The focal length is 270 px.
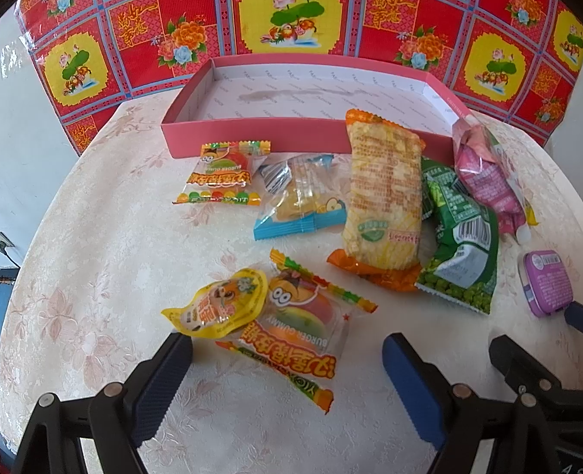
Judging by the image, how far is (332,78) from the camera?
285 millimetres

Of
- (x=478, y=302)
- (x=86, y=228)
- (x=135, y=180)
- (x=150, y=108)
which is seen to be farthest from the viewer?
(x=150, y=108)

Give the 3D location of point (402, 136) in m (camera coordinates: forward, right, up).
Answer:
(0.142, 0.067, 0.062)

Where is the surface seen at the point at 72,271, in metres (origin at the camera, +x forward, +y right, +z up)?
(0.128, -0.144, -0.018)

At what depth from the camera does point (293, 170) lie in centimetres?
14.6

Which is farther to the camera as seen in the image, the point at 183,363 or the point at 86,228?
the point at 86,228

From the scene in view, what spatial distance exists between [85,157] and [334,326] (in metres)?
0.270

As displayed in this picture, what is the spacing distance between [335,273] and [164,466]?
0.427ft

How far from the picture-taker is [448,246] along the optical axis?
4.64 inches

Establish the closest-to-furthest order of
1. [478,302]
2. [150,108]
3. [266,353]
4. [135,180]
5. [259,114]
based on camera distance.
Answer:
[266,353] → [478,302] → [135,180] → [259,114] → [150,108]

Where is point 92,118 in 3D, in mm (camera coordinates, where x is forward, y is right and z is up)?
(284, -295, 188)

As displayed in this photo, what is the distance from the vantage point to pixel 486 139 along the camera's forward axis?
0.121m

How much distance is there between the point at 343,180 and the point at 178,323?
0.442 feet

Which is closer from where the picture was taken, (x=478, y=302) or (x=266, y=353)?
(x=266, y=353)

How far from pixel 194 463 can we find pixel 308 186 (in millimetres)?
149

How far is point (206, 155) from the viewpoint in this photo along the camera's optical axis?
6.25 inches

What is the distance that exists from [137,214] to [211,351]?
0.107 m

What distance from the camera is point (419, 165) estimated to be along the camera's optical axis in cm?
13.2

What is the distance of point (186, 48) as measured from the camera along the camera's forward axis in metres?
0.240

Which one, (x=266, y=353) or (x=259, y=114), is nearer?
(x=266, y=353)

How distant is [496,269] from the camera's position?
0.108 meters

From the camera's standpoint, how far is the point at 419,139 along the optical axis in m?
0.141

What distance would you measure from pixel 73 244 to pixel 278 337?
6.28 inches
